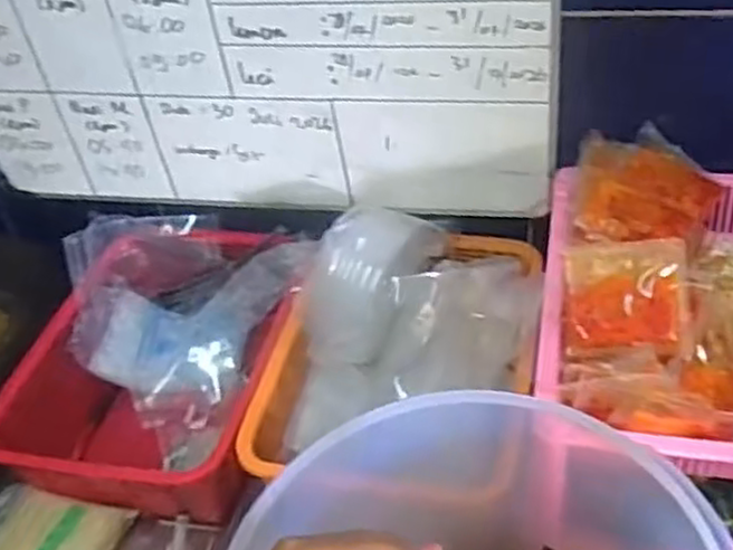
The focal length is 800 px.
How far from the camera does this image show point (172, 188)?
0.859 metres

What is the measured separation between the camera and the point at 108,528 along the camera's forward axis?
2.347ft

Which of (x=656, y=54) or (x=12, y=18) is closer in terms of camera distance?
(x=656, y=54)

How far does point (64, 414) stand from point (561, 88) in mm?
559

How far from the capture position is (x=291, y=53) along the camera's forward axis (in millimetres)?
714

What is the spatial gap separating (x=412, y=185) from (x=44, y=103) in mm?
384

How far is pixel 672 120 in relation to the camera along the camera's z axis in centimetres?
68.4

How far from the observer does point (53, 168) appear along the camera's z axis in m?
0.885

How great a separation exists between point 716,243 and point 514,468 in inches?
9.63

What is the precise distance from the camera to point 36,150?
2.847 ft

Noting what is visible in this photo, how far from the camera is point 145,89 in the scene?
0.779 m

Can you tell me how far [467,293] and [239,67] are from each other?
29.2cm

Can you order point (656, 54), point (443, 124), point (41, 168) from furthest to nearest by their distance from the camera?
point (41, 168) > point (443, 124) > point (656, 54)

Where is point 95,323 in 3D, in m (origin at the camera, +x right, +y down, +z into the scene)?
(-0.270, 0.048, 0.832)

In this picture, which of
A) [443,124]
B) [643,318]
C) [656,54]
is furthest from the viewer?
[443,124]

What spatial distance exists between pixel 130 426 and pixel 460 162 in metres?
0.435

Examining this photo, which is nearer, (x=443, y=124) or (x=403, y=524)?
(x=403, y=524)

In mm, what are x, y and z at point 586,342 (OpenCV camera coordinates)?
(161, 49, 575)

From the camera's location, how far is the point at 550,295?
622mm

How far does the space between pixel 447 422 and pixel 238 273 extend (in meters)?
0.356

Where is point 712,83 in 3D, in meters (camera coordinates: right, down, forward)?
(0.294, -0.163, 0.658)

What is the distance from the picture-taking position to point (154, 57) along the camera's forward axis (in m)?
0.750

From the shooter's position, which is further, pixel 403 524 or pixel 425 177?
pixel 425 177
